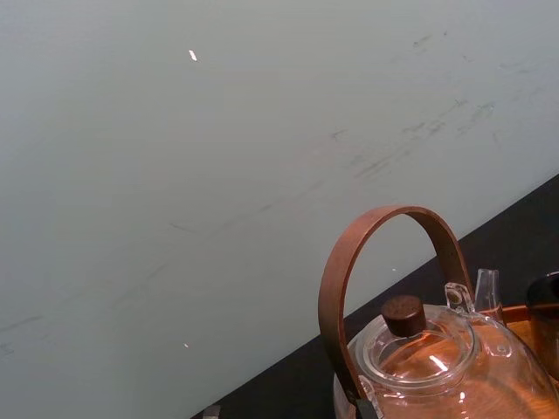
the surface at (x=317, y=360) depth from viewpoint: 44.5 centimeters
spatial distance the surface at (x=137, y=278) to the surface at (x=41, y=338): 12.8 centimeters
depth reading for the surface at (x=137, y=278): 40.8 centimeters
